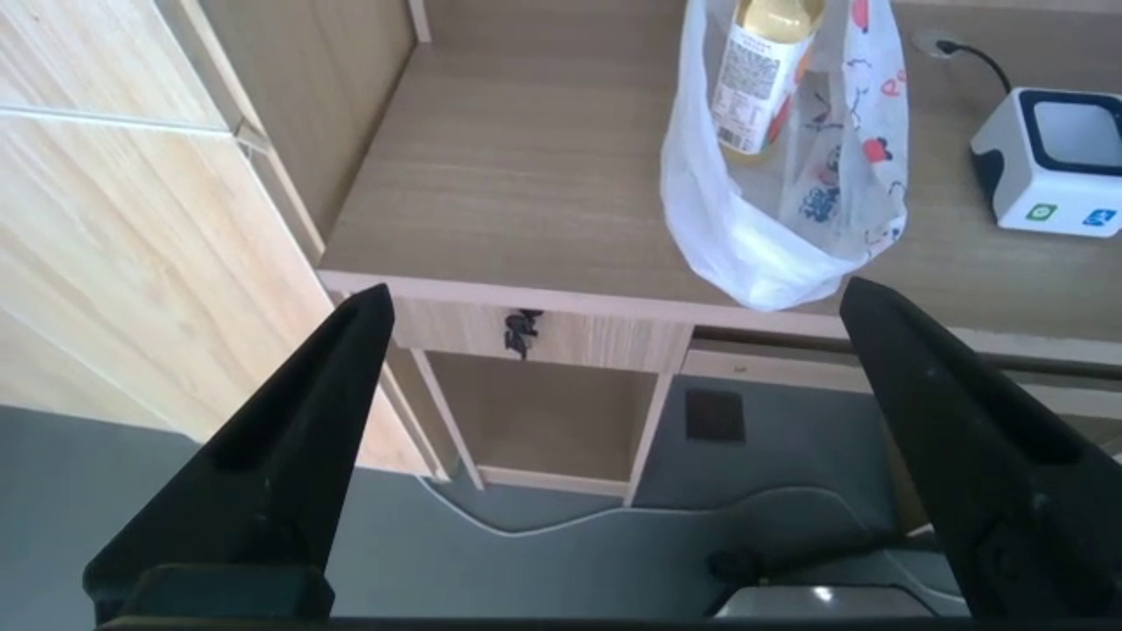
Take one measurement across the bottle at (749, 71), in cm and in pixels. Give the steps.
Physical size: about 6.4 cm
Edges: (723, 64), (796, 86)
Size in pixels = sqrt((796 - 723)^2 + (86 - 64)^2) = 76 px
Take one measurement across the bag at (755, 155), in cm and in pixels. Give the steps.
Physical size: about 20.2 cm
Edges: (661, 155), (907, 155)
Size in pixels = 907 - 661 = 246 px
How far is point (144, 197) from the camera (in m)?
0.492
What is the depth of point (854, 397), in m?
1.218
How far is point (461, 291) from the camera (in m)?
0.489
